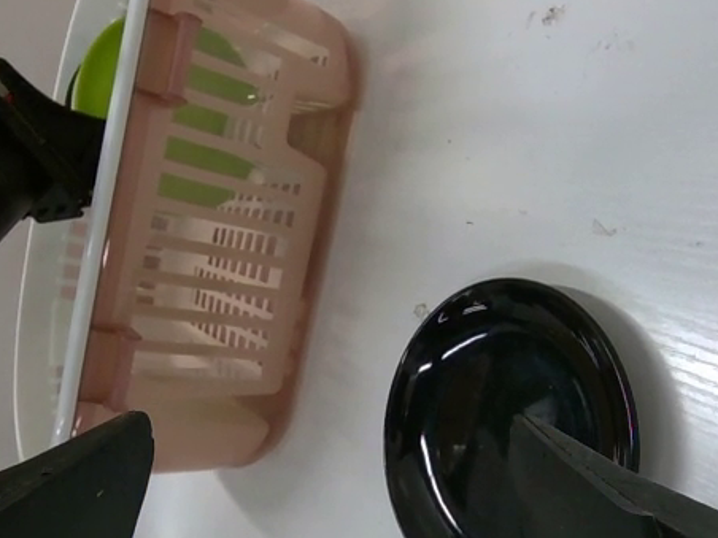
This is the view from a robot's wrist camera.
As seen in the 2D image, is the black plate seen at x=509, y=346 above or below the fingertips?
In the 2D image, the black plate seen at x=509, y=346 is above the fingertips.
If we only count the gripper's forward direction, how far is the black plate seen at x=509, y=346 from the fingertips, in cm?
Approx. 10.4 centimeters.
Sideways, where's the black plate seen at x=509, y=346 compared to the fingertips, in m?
0.077 meters to the right, more or less.
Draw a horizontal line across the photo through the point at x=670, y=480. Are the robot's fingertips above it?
Yes.
